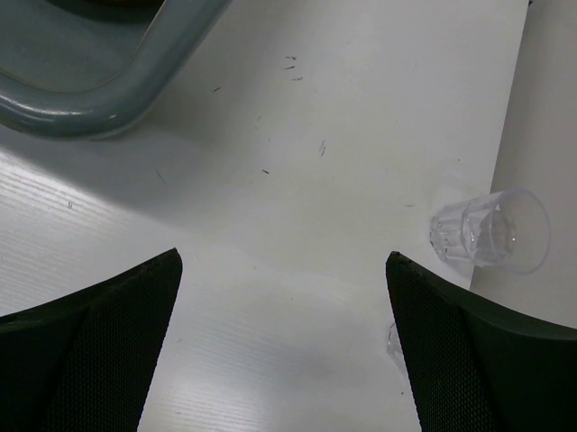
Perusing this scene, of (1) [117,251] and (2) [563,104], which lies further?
(2) [563,104]

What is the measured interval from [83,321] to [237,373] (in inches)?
10.12

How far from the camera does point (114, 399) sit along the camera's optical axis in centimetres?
9.5

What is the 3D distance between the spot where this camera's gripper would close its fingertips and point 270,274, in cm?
18.5

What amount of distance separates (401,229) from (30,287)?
33.9cm

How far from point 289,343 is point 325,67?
0.278 metres

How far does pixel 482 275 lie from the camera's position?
0.426 m

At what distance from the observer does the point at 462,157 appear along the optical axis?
42.5 centimetres

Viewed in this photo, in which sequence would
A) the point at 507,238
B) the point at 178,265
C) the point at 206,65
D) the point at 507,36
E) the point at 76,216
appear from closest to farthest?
the point at 178,265, the point at 76,216, the point at 206,65, the point at 507,238, the point at 507,36

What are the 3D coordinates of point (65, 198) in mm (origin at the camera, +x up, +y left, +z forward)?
(12, 181, 275)

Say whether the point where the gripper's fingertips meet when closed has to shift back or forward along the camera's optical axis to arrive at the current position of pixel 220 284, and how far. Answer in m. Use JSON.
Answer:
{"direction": "forward", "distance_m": 0.163}

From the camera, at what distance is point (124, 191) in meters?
0.291

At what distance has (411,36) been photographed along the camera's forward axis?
16.22 inches

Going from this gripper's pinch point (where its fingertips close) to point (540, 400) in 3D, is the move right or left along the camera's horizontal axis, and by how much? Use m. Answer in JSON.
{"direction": "right", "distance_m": 0.046}

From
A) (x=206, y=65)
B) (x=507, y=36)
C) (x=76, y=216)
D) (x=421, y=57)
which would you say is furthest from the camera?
(x=507, y=36)

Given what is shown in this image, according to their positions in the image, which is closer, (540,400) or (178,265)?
(540,400)

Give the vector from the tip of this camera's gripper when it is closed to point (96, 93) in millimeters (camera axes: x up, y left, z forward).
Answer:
(74, 86, 12)

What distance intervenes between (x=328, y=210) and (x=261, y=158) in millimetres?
83

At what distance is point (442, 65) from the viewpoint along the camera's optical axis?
0.425 metres

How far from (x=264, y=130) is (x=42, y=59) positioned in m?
0.185

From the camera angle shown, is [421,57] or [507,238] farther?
[421,57]

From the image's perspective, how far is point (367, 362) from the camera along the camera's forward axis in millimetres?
357

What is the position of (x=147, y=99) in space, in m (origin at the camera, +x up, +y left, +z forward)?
(0.055, 0.072, 0.170)

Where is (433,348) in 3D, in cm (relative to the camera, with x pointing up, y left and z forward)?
(-3.7, -3.8, 9.7)

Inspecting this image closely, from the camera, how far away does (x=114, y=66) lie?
29.4 centimetres

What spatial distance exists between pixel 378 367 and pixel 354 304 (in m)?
0.071

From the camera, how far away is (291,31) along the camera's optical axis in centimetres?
35.7
